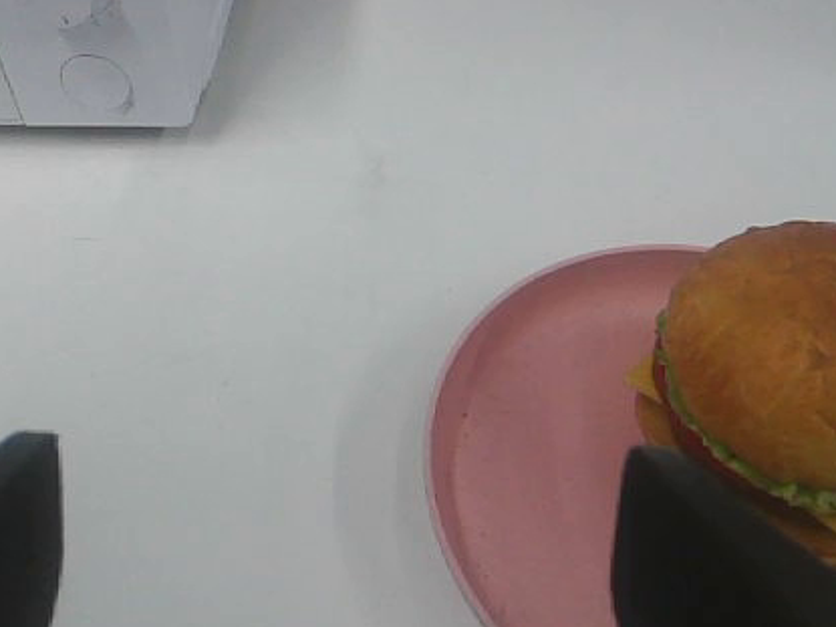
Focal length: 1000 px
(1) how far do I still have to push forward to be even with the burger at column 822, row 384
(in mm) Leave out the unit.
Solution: 153
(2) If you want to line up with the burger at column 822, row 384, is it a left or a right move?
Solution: right
